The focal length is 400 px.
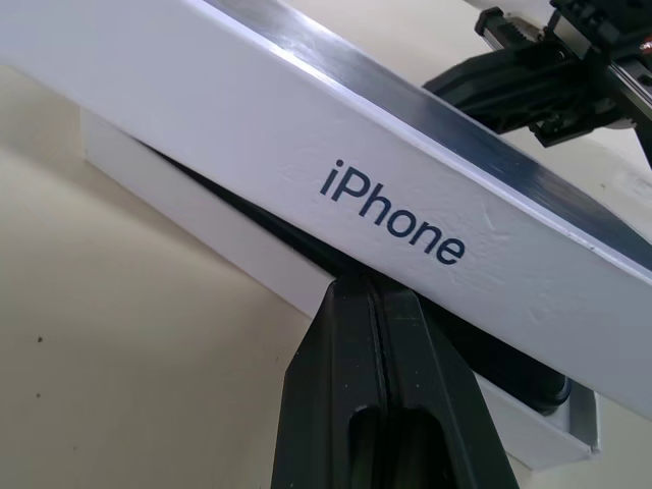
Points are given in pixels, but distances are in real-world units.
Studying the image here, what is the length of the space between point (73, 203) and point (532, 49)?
0.173 meters

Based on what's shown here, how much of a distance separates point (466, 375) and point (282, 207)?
0.146 ft

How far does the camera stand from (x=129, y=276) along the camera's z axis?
0.373 feet

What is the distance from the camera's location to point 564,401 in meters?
0.110

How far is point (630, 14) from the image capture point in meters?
0.138

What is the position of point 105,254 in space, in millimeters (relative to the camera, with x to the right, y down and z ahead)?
(-64, 2, 115)

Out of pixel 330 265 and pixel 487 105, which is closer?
pixel 330 265

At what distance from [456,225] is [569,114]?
13.2cm

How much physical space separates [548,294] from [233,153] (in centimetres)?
6.4

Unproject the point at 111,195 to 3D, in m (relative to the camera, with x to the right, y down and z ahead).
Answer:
(-0.069, -0.017, 0.127)

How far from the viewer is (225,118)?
7.2cm

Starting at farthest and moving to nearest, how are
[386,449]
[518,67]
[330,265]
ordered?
[518,67]
[330,265]
[386,449]

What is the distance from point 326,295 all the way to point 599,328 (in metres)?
0.053

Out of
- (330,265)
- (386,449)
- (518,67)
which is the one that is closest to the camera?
(386,449)

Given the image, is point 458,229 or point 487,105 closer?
point 458,229

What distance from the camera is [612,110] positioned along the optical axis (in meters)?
0.162

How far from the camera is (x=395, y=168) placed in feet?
0.229

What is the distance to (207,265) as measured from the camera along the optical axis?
12.5 cm

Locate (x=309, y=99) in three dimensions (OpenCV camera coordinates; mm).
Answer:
(-3, -25, 68)

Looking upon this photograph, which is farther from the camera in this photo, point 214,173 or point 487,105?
point 487,105

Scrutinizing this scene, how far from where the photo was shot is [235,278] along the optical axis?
0.412 feet

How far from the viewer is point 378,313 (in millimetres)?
69
